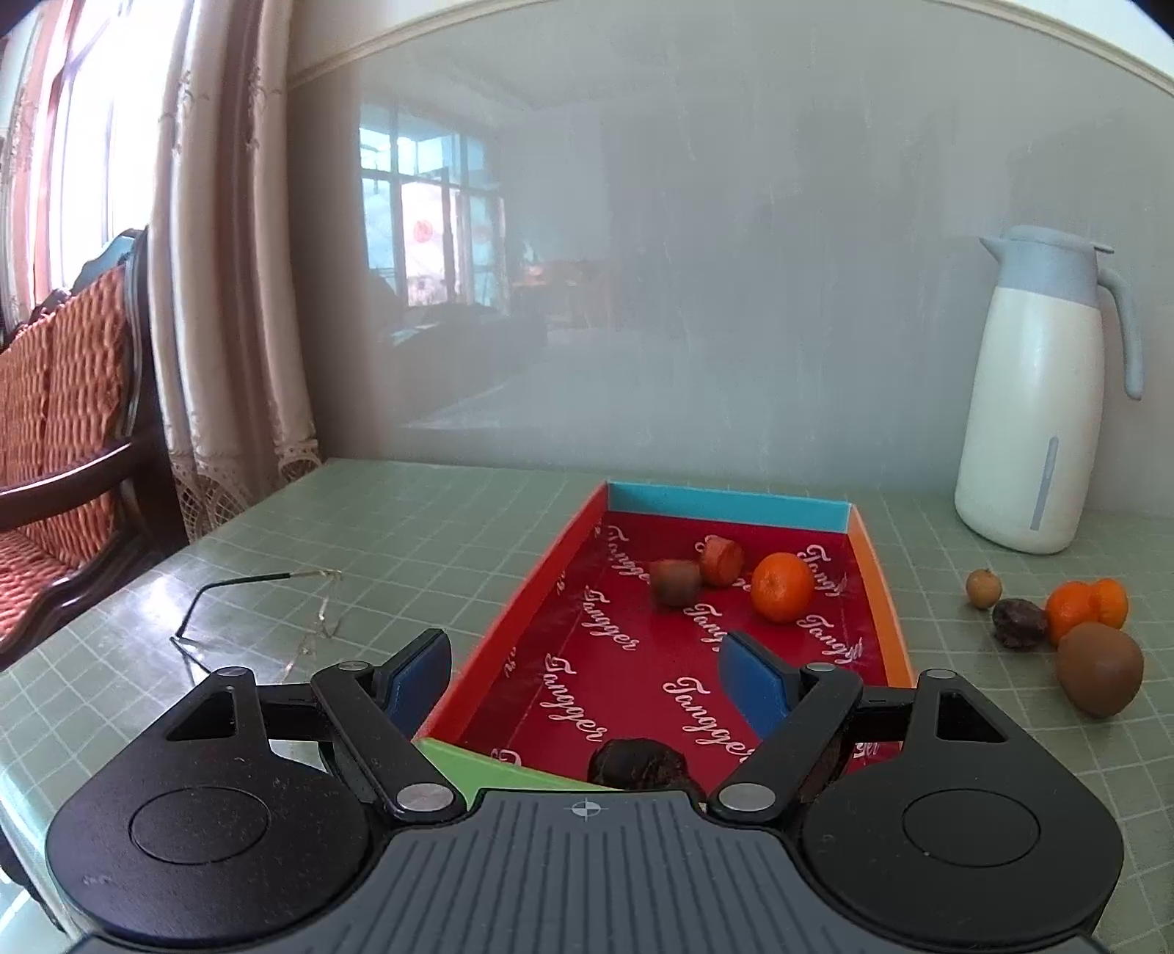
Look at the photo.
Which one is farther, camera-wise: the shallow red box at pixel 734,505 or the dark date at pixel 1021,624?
The shallow red box.
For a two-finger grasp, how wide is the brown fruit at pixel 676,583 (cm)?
About 3.1 cm.
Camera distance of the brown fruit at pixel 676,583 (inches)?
About 12.1 in.
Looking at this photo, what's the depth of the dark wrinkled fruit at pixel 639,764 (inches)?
About 7.0 in.
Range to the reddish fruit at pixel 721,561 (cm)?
About 32.8 cm.
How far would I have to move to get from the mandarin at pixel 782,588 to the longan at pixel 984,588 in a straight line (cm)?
About 14.8 cm.
